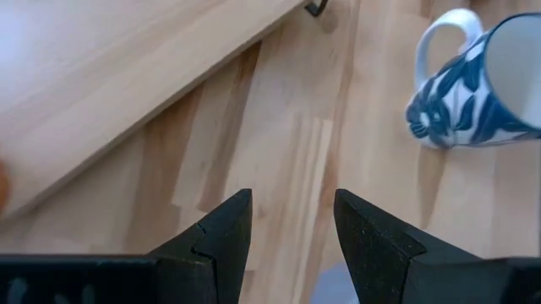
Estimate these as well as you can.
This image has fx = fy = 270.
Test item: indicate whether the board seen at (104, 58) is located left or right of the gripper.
left
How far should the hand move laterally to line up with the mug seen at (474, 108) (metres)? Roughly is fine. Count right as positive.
+0.13
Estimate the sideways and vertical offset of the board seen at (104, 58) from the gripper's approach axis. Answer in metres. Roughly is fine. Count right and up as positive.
-0.14, +0.05
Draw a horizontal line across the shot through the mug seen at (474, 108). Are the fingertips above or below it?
below
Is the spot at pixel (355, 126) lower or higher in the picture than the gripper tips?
higher
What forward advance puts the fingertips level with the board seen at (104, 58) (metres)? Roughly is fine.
0.13
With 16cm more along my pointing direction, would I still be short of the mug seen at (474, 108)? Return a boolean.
false
